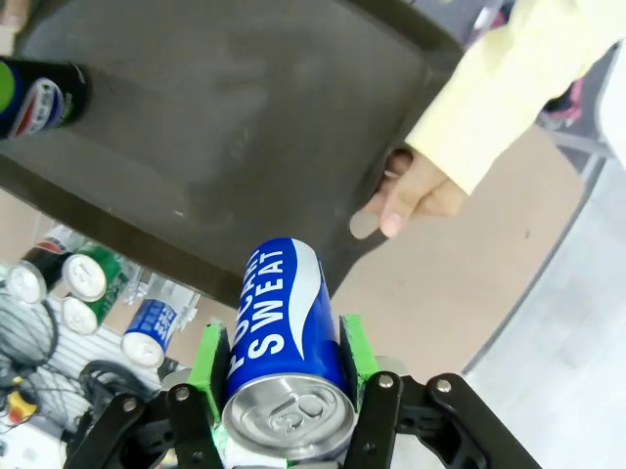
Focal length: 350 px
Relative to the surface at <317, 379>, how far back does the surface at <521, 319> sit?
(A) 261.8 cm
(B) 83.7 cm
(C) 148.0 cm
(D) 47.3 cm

C

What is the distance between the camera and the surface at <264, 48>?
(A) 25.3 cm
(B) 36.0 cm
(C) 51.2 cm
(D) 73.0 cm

A

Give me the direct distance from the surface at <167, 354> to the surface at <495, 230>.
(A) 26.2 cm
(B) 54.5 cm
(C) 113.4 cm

B

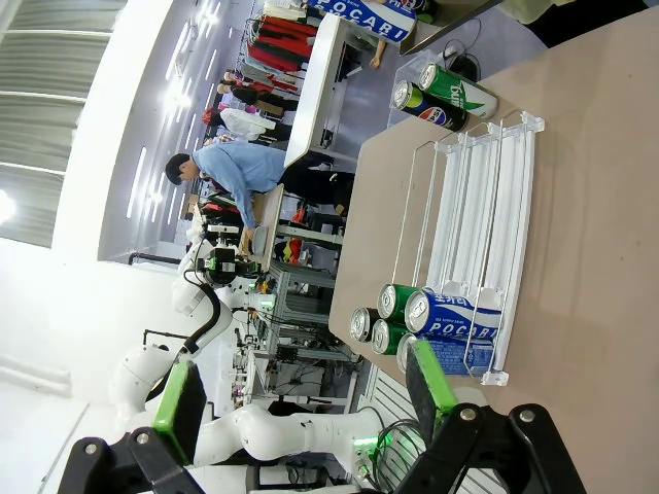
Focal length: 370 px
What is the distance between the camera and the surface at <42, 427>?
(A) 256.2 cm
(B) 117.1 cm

A

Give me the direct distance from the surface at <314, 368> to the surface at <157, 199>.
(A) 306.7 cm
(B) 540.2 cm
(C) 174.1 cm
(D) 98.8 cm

A

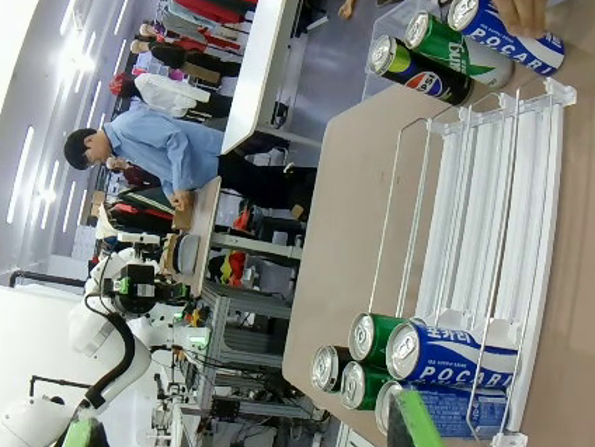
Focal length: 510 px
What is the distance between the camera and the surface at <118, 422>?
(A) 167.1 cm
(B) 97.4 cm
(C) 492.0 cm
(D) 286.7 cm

D

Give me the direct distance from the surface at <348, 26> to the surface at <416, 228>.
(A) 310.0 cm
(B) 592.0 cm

A

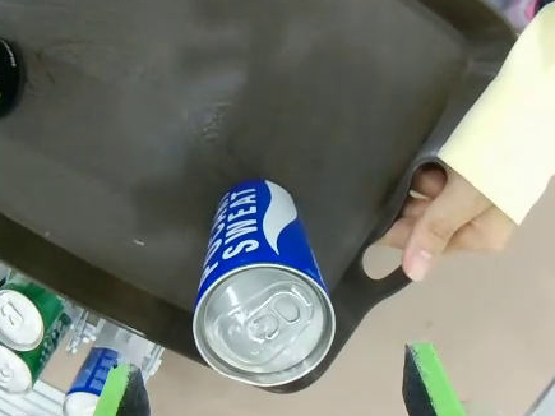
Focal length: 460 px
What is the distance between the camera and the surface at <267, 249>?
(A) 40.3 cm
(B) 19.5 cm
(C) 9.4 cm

B

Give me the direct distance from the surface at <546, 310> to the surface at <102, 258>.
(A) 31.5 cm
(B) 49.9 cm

B

